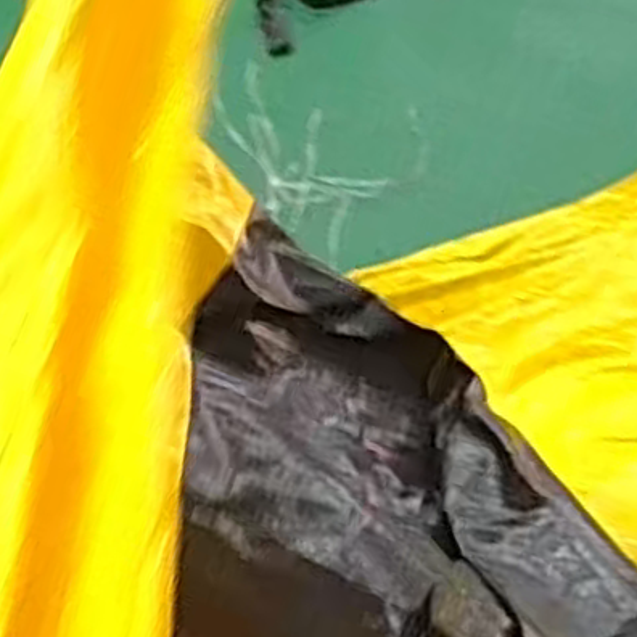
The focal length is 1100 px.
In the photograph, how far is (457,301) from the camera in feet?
3.744

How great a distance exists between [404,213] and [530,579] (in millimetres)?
878

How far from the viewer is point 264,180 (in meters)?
1.472

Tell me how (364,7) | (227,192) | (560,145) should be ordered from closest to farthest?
(227,192)
(560,145)
(364,7)

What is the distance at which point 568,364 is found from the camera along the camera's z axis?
107.1cm

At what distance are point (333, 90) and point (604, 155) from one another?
1.331 ft

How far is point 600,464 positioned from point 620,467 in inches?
0.62

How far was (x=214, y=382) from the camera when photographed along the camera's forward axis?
2.151ft

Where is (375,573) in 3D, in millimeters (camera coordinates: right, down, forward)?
(27, 122, 531)

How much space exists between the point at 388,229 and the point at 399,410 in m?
0.675

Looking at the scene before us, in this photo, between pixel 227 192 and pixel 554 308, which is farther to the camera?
pixel 554 308

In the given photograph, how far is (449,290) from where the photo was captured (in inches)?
45.43

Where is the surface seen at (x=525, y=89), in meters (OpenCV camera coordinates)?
(0.312, -0.347, 1.655)

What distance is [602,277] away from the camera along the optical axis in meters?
1.163

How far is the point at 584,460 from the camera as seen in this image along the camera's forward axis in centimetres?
89.6

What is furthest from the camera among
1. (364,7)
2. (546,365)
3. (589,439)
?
(364,7)

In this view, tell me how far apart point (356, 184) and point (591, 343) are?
501 mm

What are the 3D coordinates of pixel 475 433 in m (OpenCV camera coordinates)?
(0.103, 0.075, 0.727)

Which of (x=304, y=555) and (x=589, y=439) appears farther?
(x=589, y=439)

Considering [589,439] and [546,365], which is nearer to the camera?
[589,439]

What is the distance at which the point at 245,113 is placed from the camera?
156.7 cm

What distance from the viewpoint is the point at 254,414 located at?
2.087ft

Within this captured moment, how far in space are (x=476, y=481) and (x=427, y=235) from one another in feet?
2.508
